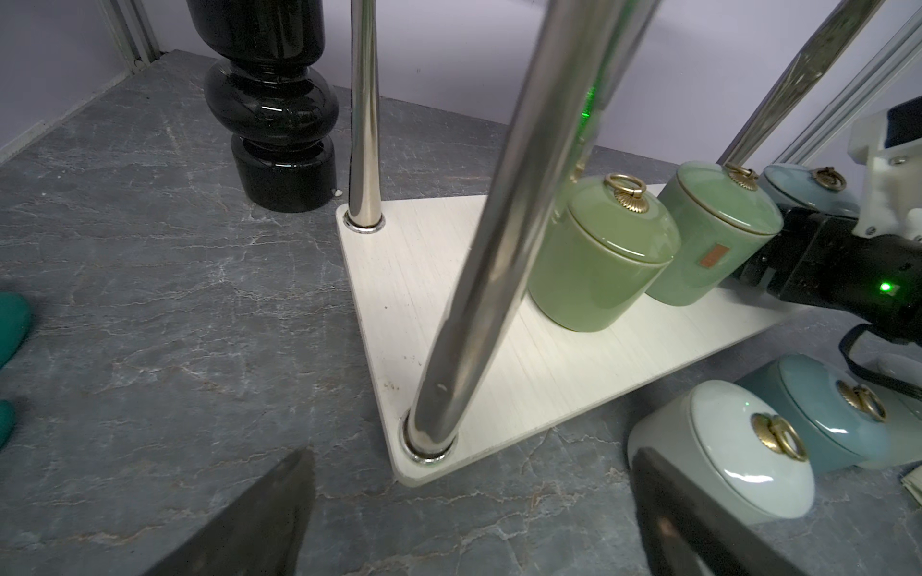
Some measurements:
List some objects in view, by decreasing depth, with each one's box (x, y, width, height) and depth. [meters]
- black glossy vase: [187, 0, 152, 212], 0.262 m
- teal green object: [737, 354, 152, 120], 0.217 m
- white ceramic jar: [628, 380, 187, 145], 0.183 m
- green ceramic jar: [528, 174, 153, 158], 0.181 m

